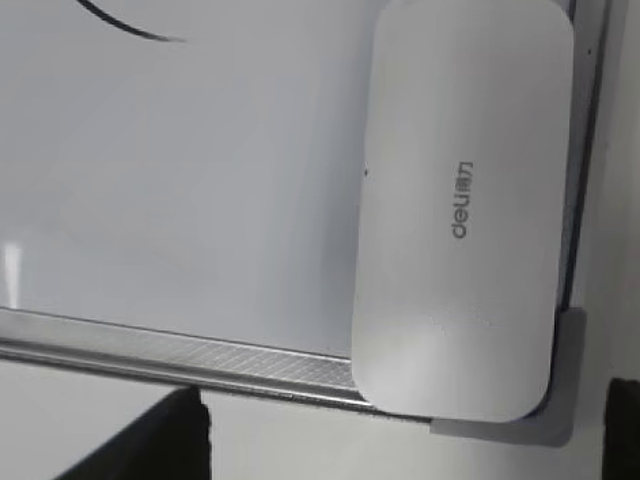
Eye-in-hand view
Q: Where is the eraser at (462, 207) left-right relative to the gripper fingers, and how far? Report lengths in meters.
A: Something like 0.022 meters to the right.
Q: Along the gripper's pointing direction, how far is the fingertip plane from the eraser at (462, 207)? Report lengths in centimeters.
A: 11.4 centimeters along the approach axis.
